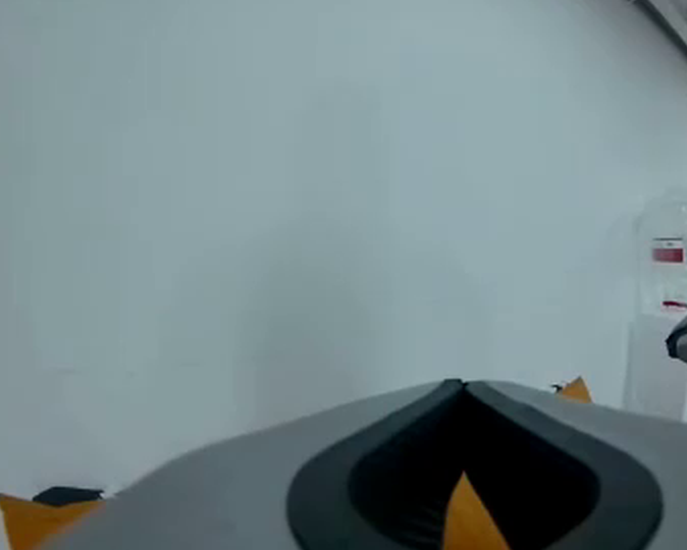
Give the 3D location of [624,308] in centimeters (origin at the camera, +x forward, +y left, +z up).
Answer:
(99.8, -123.0, -20.2)

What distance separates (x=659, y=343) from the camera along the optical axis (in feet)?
2.761

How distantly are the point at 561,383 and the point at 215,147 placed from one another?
4.258 ft

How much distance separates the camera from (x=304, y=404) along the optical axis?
728mm

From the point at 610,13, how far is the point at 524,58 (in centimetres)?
100.4

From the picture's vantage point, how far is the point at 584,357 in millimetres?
952

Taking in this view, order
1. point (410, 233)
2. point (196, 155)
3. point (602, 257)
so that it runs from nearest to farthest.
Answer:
point (196, 155) < point (410, 233) < point (602, 257)

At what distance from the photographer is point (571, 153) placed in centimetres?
85.8

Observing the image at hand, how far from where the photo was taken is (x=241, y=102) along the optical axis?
0.643 metres

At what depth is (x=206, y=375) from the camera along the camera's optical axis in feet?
2.225

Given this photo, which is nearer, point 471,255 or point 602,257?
point 471,255

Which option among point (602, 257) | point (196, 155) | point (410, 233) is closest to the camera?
point (196, 155)

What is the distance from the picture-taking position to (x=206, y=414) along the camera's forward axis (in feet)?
2.231

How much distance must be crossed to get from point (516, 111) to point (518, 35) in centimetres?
32.5

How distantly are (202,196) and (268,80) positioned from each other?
0.952 feet

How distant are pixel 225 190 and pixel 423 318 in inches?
21.52

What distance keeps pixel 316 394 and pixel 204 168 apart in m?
0.544

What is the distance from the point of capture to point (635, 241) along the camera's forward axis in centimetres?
98.7

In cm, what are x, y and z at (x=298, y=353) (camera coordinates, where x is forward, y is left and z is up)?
(71.8, 10.3, -17.3)

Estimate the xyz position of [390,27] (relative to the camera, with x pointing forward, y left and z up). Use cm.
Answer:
(68.2, -7.6, 66.5)

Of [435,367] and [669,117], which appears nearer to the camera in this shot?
[435,367]

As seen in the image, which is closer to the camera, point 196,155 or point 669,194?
point 196,155

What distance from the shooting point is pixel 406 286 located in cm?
76.1
